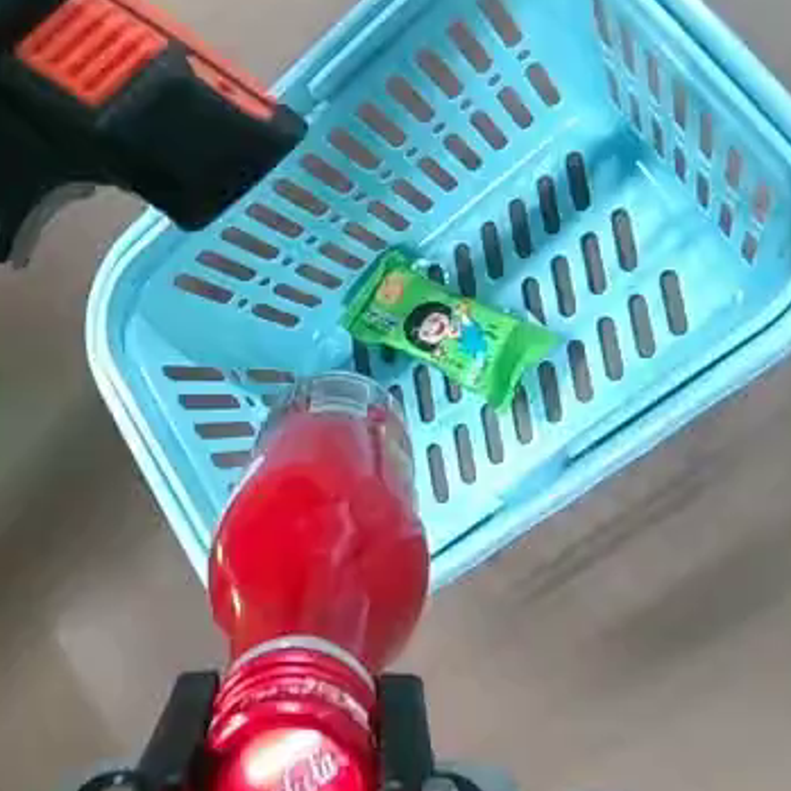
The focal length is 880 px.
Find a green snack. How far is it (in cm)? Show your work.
Pixel: (477, 345)
Edges: (359, 285), (525, 373)
Apparent size = sqrt((525 - 359)**2 + (373 - 285)**2) = 188 px
Physical size ~ 11.9 cm
Depth = focal length * physical size / apparent size = 880 * 11.9 / 188 = 55.7 cm
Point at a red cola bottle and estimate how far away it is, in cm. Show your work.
Pixel: (320, 556)
Edges: (214, 613), (418, 613)
Apparent size = 418 - 214 = 204 px
Physical size ~ 4.2 cm
Depth = focal length * physical size / apparent size = 880 * 4.2 / 204 = 18.1 cm
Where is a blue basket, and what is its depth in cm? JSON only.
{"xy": [533, 109], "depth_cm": 50.8}
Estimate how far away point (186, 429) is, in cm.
45.8
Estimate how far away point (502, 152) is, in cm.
52.8
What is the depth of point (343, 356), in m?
0.591
